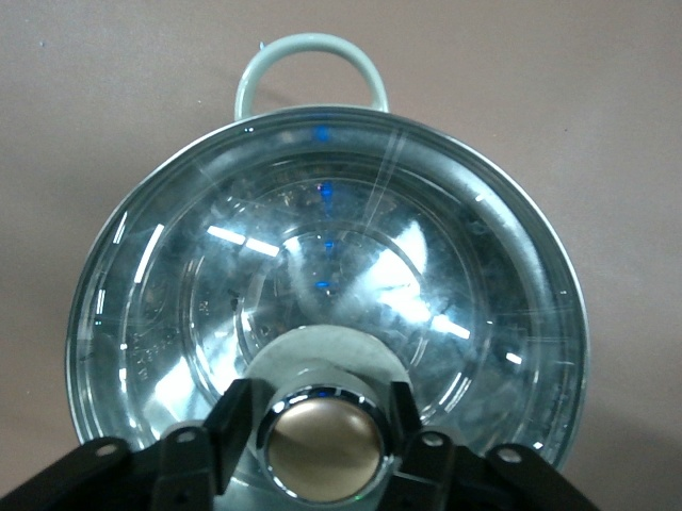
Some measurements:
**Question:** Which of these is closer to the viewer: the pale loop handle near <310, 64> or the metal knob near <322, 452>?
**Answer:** the metal knob

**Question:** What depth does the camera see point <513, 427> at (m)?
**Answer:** ~0.212 m

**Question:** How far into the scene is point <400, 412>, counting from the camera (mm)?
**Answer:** ~134 mm

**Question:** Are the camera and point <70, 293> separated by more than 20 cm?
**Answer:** yes

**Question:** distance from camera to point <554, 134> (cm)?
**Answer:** ~31.4 cm

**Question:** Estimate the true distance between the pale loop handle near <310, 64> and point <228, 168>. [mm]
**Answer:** ~154 mm

